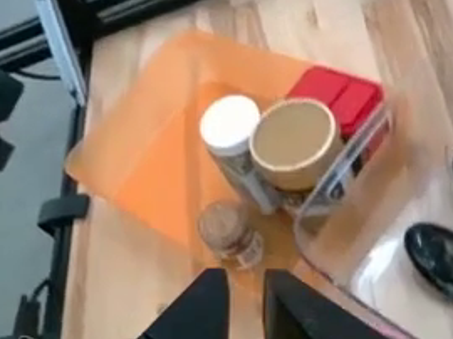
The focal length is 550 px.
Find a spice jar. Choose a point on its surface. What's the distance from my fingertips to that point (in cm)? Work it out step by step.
Where the fingertips would meet: pixel (246, 289), depth ≈ 10.9 cm
Spice jar: pixel (230, 235), depth ≈ 40.9 cm
Forward = object depth − fingertip depth = 40.9 − 10.9 = 30.0 cm
Right of the fingertips ≈ 1.7 cm
Down from the fingertips ≈ 1.0 cm
Total distance = √(forward² + right² + down²) = √(30.0² + 1.7² + 1.0²) = 30.1 cm
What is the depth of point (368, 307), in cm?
39.3
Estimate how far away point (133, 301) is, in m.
0.481
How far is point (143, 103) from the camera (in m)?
0.545
